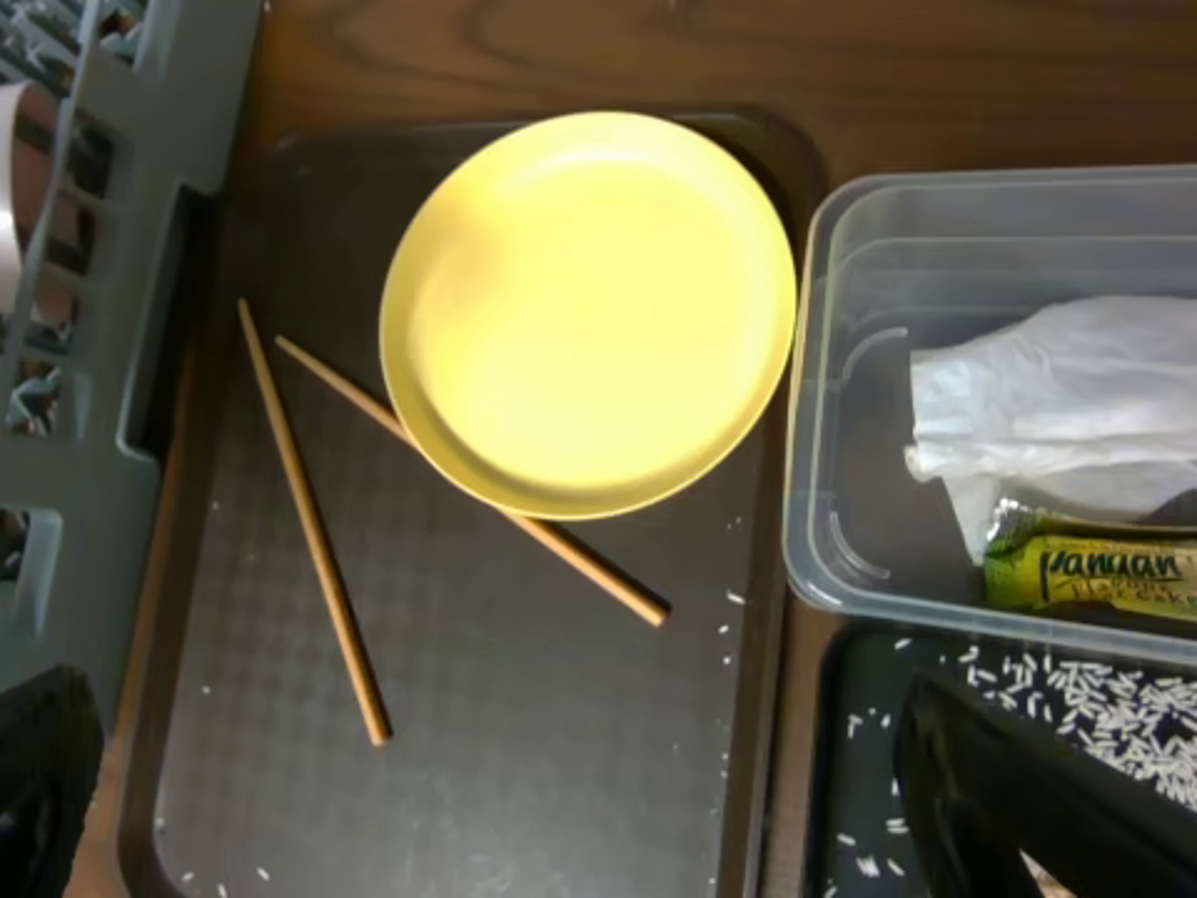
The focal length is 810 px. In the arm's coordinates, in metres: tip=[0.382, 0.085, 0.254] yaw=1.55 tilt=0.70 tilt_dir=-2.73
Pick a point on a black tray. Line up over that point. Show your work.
Black tray: at (552, 784)
Going straight down, the gripper lands at: (695, 646)
Offset right in the image ≈ -0.062 m
Offset up in the image ≈ -0.058 m
Image right, in the arm's axes = (cos(yaw), sin(yaw)) = (cos(1.55), sin(1.55)) = (0.021, 1.000)
Image up, in the arm's axes = (-sin(yaw), cos(yaw)) = (-1.000, 0.021)
Move = offset right · image right + offset up · image up = -0.062 · (0.021, 1.000) + (-0.058) · (-1.000, 0.021) = (0.057, -0.063) m
Goal = tip + move = (0.382, 0.085) + (0.057, -0.063) = (0.439, 0.022) m
Distance to move = √(0.057² + (-0.063)²) = 0.085 m
Lined up already (within 0.02 m)? 0.085 ≥ 0.02, so no
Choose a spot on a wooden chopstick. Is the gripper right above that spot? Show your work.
Wooden chopstick: at (539, 532)
Going straight down, the gripper lands at: (695, 646)
Offset right in the image ≈ -0.066 m
Offset up in the image ≈ 0.049 m
Image right, in the arm's axes = (cos(yaw), sin(yaw)) = (cos(1.55), sin(1.55)) = (0.021, 1.000)
Image up, in the arm's axes = (-sin(yaw), cos(yaw)) = (-1.000, 0.021)
Move = offset right · image right + offset up · image up = -0.066 · (0.021, 1.000) + 0.049 · (-1.000, 0.021) = (-0.050, -0.065) m
Goal = tip + move = (0.382, 0.085) + (-0.050, -0.065) = (0.332, 0.020) m
Distance to move = √((-0.050)² + (-0.065)²) = 0.082 m
Lined up (within 0.02 m)? 0.082 ≥ 0.02, so no
